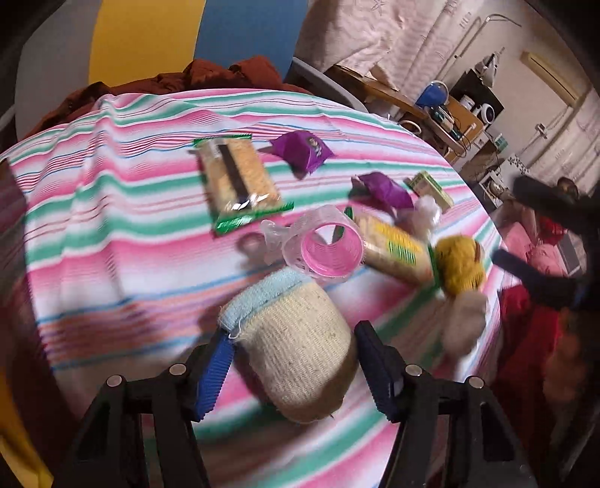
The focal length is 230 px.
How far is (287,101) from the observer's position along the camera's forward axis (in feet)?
0.984

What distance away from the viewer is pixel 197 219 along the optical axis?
15.6 cm

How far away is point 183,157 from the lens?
18.1 centimetres

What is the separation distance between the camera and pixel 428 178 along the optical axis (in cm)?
29.0

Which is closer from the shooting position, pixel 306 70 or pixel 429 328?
pixel 429 328

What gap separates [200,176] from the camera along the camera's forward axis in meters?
0.177

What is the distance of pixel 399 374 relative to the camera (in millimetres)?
70

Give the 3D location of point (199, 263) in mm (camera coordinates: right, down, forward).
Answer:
(-62, 1, 141)

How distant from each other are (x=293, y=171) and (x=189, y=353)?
0.189 metres

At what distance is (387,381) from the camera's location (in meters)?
0.069

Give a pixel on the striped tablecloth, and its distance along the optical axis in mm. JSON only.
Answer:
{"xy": [112, 210], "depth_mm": 119}

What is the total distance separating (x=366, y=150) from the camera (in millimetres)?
313

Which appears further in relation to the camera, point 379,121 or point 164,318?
point 379,121

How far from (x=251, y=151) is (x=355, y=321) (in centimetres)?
16.7

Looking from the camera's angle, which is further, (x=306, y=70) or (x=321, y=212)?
(x=306, y=70)

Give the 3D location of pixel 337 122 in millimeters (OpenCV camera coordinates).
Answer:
(70, -233, 329)

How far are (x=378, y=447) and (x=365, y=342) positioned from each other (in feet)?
0.298

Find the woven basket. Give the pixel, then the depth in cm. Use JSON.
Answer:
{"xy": [296, 349], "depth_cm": 9.3}

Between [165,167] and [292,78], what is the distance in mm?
833
